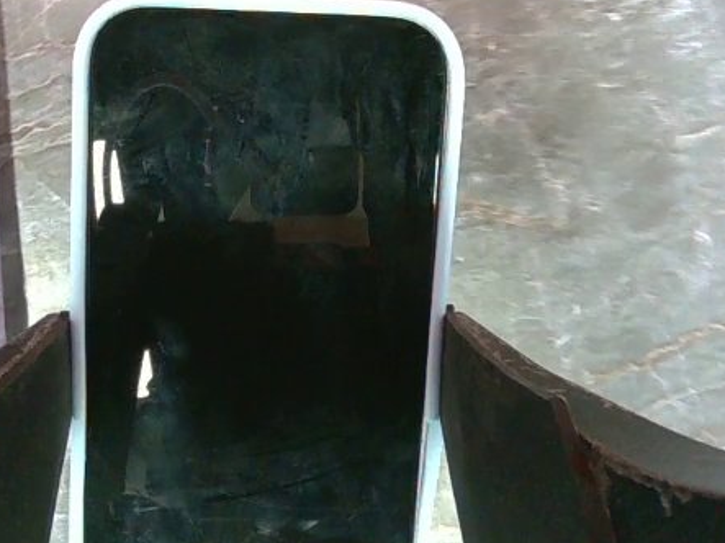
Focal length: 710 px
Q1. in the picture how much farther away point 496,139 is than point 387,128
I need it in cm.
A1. 2.7 cm

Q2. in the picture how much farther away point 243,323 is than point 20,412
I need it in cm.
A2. 4.3 cm

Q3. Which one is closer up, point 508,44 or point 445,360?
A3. Point 445,360

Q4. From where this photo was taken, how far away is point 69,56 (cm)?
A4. 15.6 cm

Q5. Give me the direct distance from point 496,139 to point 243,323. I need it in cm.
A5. 7.7 cm

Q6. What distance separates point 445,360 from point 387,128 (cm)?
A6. 4.9 cm

